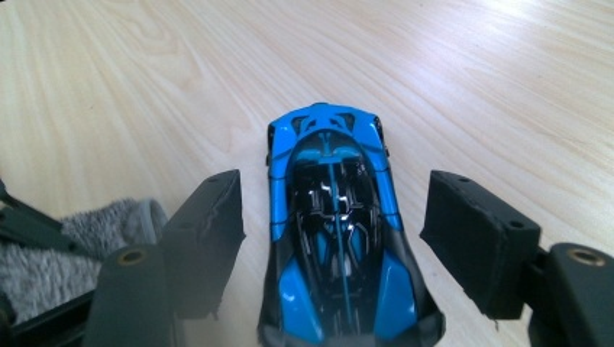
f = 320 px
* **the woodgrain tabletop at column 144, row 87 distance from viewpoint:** 25.2cm
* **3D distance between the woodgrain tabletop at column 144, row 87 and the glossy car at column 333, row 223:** 20.5cm
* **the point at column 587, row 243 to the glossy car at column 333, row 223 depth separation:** 2.1cm
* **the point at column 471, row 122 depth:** 20.7cm
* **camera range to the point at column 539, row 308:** 6.5cm
